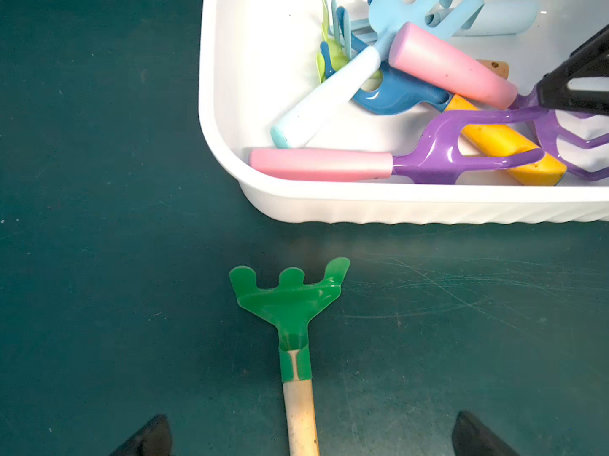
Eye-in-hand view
**Question:** Does point (423,290) appear deeper in the image than point (262,45)? Write 1 for yes and 0 for no.
**Answer:** 0

**Question:** How do point (174,84) and point (335,366) compare, which is closer to the camera?
**Answer:** Looks like point (335,366).

**Question:** Guess how far point (219,303) is from the lens.
**Answer:** Depth: 18.9 centimeters.

**Question:** Checking: how far is point (564,356) from my camera right now?
**Answer:** That's 18.6 centimeters.

**Question:** What's the distance from my viewpoint to point (30,160)?
**Answer:** Point (30,160) sits about 21.6 centimeters away.

